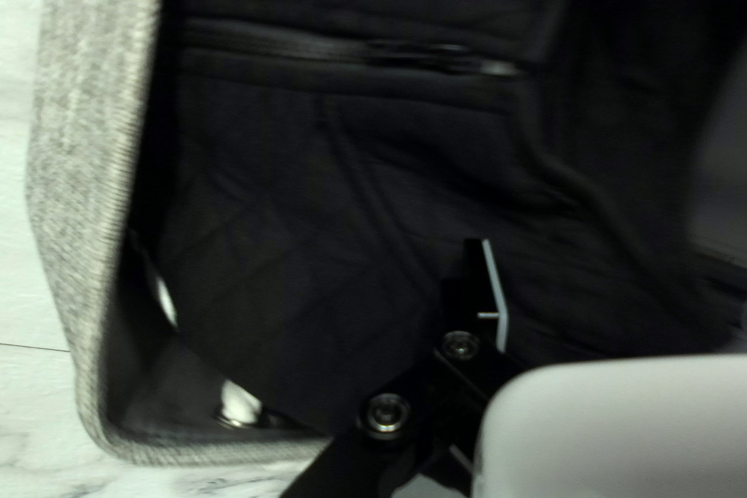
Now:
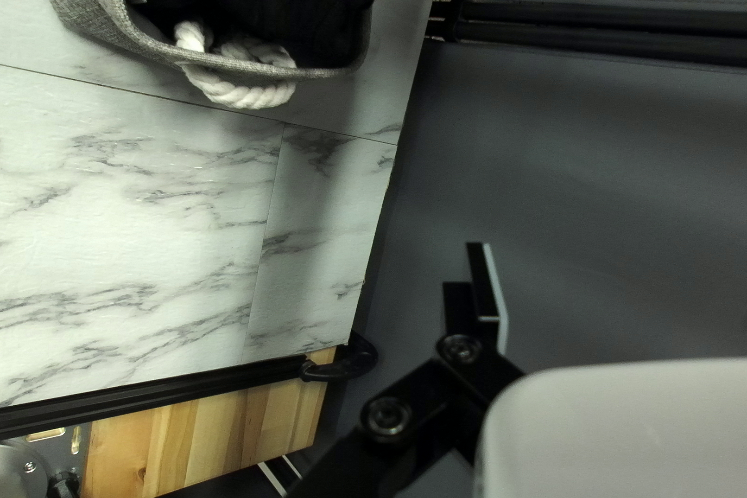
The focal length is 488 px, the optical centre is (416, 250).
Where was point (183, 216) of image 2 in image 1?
out of view
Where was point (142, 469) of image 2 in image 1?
out of view
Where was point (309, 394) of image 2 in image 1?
out of view
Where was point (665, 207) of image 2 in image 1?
out of view
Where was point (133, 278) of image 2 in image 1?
out of view
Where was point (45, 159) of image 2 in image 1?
[78, 452]
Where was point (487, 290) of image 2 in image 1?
on the gripper
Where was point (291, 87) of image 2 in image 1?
hidden
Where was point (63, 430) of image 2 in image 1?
out of view
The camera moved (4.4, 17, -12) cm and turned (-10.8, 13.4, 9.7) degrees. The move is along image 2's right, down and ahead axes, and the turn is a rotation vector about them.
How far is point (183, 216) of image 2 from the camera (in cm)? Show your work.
Match in image 1: out of view, so can't triangulate
Depth ≈ 45.3 cm
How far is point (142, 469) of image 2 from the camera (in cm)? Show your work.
Match in image 1: out of view, so can't triangulate
Depth ≈ 52.6 cm
